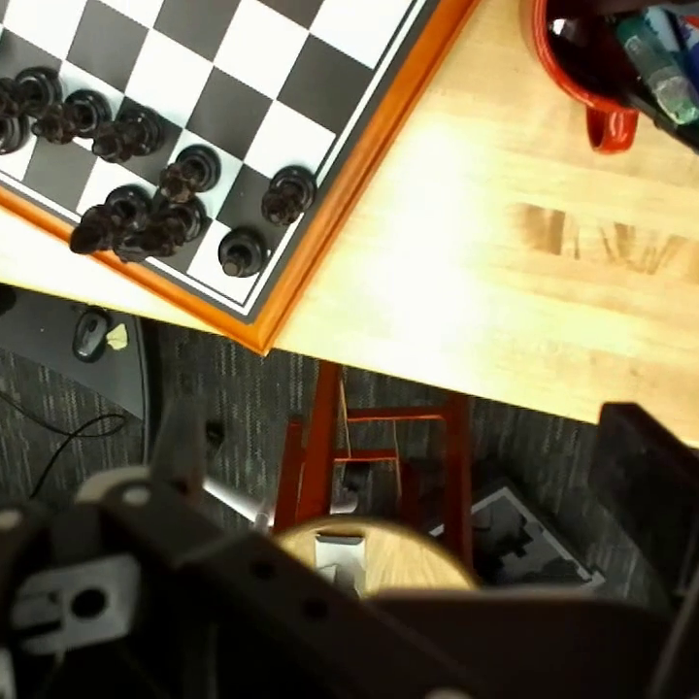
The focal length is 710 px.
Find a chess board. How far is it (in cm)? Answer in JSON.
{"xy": [281, 81], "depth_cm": 39.1}
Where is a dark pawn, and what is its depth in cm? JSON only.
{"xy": [289, 197], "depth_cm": 40.1}
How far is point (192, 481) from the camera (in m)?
0.13
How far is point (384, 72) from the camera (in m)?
0.38
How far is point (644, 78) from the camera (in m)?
0.29
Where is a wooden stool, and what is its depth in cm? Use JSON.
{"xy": [306, 474], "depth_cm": 109.1}
